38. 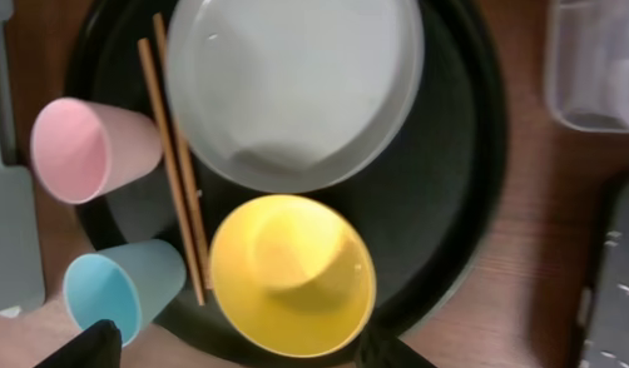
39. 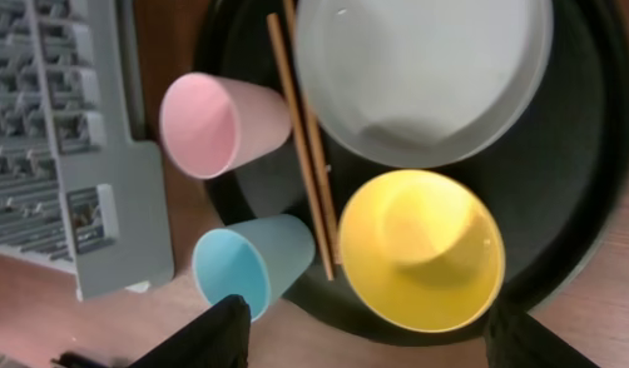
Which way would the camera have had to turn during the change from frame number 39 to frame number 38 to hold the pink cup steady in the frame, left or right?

left

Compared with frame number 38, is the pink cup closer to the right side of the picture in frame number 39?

yes

